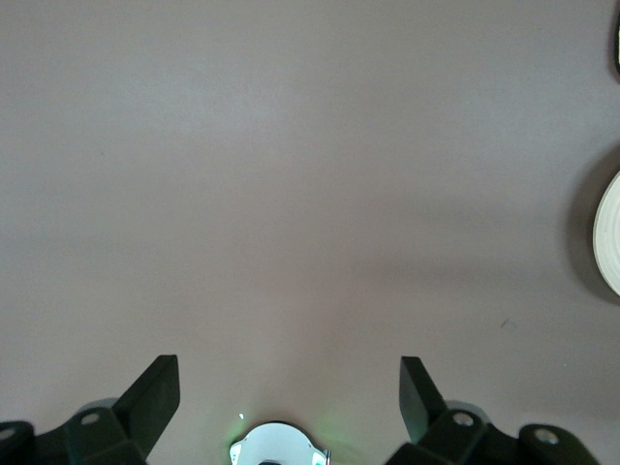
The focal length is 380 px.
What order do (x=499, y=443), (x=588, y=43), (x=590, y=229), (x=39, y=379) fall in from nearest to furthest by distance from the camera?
1. (x=499, y=443)
2. (x=588, y=43)
3. (x=590, y=229)
4. (x=39, y=379)

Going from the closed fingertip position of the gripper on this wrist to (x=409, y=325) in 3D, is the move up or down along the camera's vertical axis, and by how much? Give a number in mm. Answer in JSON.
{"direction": "down", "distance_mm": 96}

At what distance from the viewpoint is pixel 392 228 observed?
2.058ft

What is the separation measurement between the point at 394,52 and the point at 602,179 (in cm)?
38.7

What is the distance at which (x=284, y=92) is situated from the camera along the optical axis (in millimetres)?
588

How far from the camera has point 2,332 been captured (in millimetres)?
717

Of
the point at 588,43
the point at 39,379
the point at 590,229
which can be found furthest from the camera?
the point at 39,379

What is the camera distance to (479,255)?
0.631 metres

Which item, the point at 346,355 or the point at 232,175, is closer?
the point at 232,175

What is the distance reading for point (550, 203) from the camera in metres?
0.605

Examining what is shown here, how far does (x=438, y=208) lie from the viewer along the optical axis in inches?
24.25

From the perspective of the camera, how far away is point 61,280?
2.249ft

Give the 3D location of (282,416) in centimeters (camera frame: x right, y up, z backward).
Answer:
(-5.9, -34.8, -72.4)

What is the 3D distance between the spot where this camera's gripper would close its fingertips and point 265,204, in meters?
0.485

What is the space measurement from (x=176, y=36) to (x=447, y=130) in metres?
0.447

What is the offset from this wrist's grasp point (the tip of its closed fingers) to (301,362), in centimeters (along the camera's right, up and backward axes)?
(-1.1, -17.2, -53.1)

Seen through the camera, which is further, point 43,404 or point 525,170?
point 43,404

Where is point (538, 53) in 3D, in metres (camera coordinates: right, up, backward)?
(0.337, 0.274, -0.556)

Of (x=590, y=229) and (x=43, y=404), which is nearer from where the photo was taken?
(x=590, y=229)

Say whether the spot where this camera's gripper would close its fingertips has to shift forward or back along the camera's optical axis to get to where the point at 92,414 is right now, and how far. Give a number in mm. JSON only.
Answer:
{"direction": "back", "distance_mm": 58}

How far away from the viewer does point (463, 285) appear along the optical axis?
64.4 cm

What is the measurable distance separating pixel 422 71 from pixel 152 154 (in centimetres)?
45.3

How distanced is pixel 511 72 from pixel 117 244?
0.706 meters

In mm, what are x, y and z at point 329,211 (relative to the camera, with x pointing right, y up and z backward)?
(28, 42, -626)

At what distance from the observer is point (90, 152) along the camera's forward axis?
0.628 metres

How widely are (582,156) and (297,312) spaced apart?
530mm

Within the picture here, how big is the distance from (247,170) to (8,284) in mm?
506
